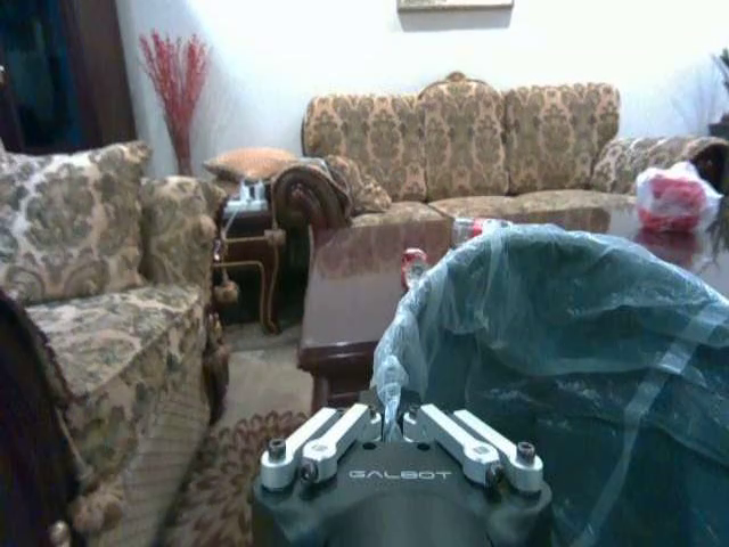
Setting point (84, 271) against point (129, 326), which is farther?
point (84, 271)

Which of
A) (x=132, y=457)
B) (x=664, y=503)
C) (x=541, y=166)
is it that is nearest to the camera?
(x=664, y=503)

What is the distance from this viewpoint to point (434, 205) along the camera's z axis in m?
2.205

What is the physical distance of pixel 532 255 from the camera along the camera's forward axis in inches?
9.45

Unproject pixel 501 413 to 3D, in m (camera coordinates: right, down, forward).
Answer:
(0.090, 0.070, 0.251)

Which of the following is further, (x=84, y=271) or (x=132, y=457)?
(x=84, y=271)

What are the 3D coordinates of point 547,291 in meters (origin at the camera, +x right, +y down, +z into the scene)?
(0.116, 0.007, 0.241)

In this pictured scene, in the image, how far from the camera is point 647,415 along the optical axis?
0.218 m

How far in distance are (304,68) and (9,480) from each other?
2.356 m

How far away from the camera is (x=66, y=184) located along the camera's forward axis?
1088 mm

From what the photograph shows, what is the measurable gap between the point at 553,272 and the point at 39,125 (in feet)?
9.163

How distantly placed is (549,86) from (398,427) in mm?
2704

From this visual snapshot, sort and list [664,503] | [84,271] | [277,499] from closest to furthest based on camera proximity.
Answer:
[277,499]
[664,503]
[84,271]

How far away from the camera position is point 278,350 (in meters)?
1.839

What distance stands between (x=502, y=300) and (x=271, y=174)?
2.025 m

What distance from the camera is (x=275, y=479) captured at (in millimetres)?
127

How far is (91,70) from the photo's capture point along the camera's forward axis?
6.852ft

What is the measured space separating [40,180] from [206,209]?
45.6 centimetres

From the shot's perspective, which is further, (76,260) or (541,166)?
(541,166)

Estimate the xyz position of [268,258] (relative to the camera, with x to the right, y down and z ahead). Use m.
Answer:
(-0.515, -0.070, 1.874)

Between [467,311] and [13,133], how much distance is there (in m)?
2.840

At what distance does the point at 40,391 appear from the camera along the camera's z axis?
59.5 cm

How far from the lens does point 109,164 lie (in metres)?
1.129
